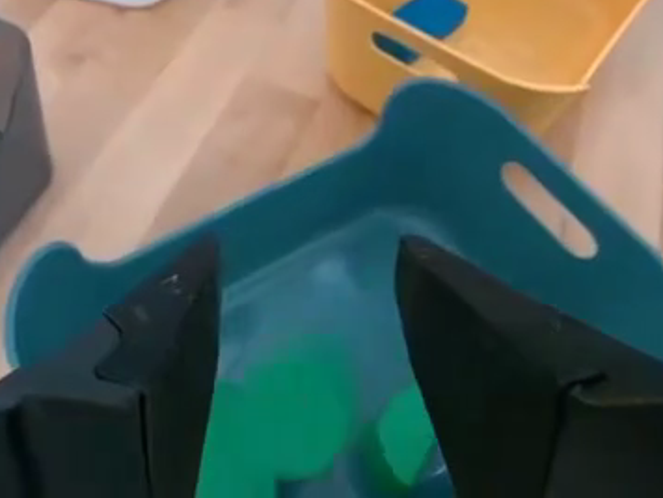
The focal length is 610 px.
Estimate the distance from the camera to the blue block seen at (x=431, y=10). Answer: 370 mm.
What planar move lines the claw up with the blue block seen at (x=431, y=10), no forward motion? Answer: Right by 101 mm and up by 20 mm.
